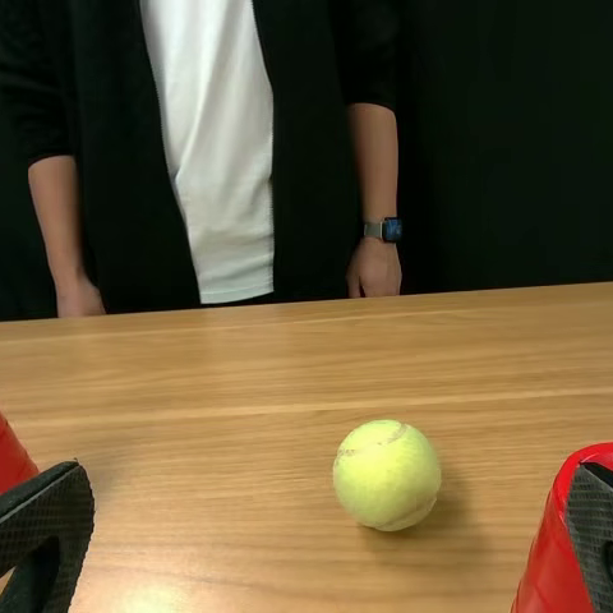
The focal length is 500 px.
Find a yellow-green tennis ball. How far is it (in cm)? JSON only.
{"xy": [386, 474], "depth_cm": 27.5}
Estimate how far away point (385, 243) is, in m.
0.754
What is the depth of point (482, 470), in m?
0.344
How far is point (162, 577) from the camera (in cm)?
28.9
